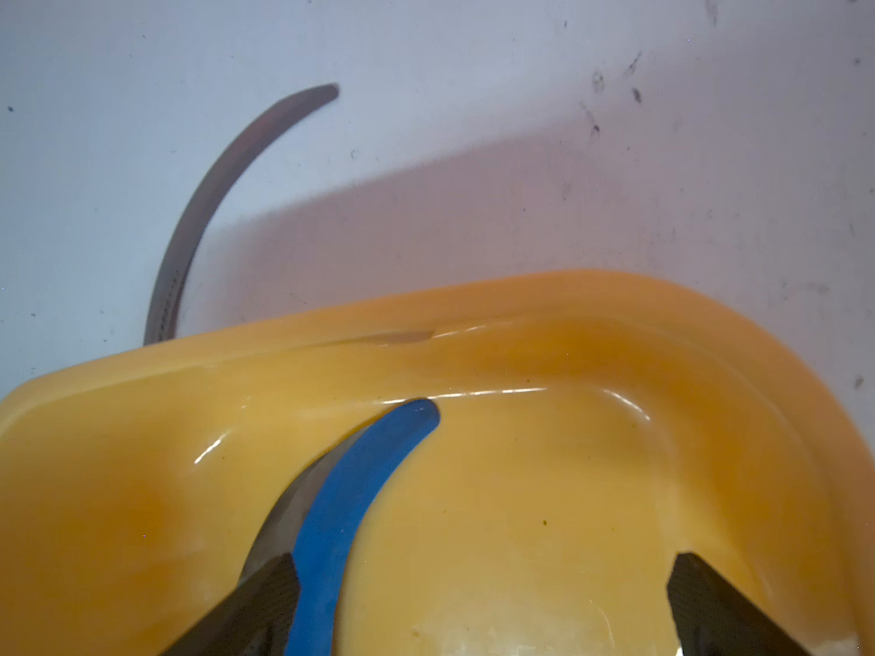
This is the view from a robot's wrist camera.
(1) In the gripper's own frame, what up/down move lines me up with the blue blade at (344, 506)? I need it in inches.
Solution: Down 1.3 in
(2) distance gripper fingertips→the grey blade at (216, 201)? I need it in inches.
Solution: 8.0 in
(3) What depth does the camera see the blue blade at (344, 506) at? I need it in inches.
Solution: 6.2 in
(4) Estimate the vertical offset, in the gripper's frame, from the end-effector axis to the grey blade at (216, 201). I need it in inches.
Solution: Up 2.5 in
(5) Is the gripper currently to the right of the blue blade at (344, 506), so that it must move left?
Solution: Yes
